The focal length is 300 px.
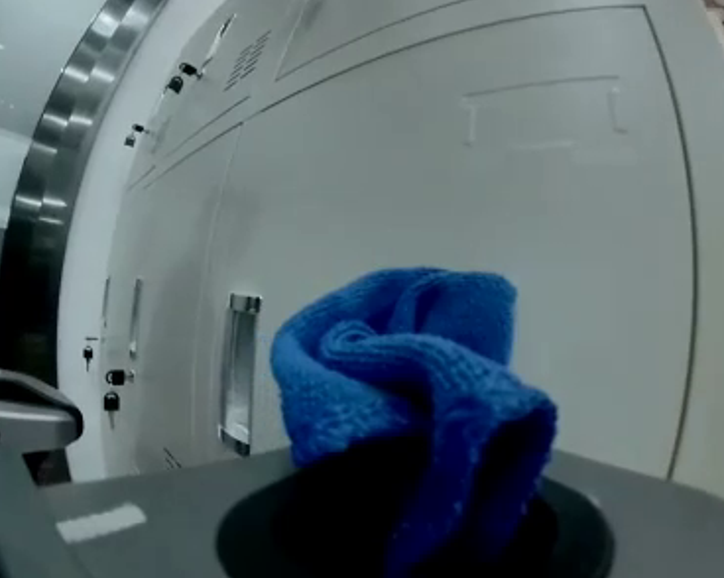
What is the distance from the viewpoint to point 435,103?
12.1 cm

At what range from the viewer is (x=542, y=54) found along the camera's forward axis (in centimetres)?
9.1

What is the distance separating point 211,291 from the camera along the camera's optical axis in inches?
8.81

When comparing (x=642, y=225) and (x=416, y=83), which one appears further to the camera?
(x=416, y=83)

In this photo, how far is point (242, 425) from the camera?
18.2 cm

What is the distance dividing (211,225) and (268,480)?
22.2cm

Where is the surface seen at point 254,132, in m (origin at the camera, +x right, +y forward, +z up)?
(-0.090, 0.223, 0.124)

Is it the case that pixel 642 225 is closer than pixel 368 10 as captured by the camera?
Yes

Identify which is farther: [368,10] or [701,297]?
[368,10]

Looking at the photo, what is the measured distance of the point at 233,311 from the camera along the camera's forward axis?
199 mm

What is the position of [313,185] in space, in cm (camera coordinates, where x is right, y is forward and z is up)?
(-2.8, 16.4, 5.8)

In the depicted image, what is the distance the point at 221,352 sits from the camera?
0.673 ft

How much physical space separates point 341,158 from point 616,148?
0.13 meters

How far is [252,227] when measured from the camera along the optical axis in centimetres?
19.8

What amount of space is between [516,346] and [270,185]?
17.6 centimetres

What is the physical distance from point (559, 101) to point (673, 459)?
134 millimetres

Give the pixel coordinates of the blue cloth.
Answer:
[406, 366]

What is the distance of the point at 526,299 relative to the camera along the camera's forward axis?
89mm
